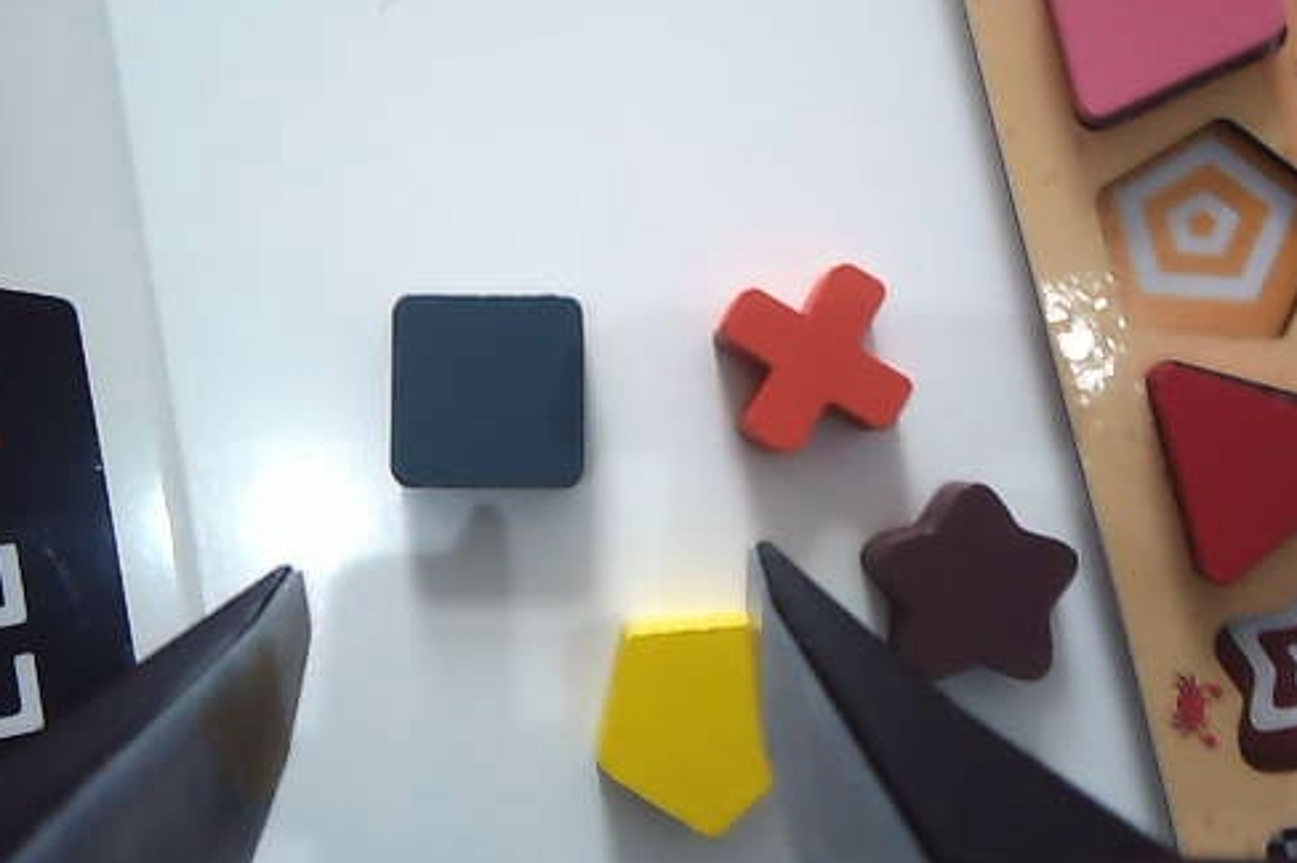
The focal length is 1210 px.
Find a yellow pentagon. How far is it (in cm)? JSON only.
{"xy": [688, 728], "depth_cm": 20.7}
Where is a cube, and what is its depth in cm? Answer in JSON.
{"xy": [488, 392], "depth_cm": 21.0}
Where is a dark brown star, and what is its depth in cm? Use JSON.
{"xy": [973, 581], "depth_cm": 21.4}
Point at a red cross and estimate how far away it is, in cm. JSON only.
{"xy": [813, 360], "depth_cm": 21.5}
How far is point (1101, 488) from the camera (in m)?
0.22
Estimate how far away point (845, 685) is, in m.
0.09
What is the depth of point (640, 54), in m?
0.23
